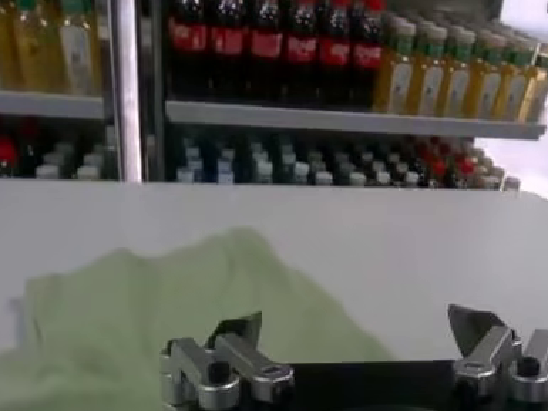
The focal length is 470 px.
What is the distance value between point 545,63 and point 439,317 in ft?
3.23

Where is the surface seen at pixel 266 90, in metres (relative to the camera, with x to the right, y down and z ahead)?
(-0.011, -0.237, 0.979)

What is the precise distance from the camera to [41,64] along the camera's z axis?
906mm

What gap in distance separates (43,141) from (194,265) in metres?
0.89

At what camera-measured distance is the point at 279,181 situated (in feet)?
3.61

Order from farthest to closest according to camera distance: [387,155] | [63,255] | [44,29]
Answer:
[387,155], [44,29], [63,255]

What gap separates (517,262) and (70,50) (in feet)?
2.73

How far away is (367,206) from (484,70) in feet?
2.44

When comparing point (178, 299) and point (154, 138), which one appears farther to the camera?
point (154, 138)

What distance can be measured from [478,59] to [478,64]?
17 millimetres

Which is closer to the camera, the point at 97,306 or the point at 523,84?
the point at 97,306

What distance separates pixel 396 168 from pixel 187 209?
82.8 cm

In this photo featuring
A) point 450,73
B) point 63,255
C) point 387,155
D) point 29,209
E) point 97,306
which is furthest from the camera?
point 387,155

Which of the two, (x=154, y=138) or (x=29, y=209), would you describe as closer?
(x=29, y=209)

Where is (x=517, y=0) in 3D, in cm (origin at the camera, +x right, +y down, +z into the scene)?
(72.9, -61.8, 131.2)

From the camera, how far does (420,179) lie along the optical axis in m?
1.10

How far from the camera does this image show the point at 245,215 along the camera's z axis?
40.7 cm

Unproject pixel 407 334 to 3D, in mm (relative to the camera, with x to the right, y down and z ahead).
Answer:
(85, 83, 287)

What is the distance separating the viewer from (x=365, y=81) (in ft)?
3.27

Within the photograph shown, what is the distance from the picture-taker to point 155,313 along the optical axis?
291 millimetres

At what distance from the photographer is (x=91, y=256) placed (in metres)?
0.34

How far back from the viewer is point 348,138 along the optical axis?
127.7 cm

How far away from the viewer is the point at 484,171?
114.9cm
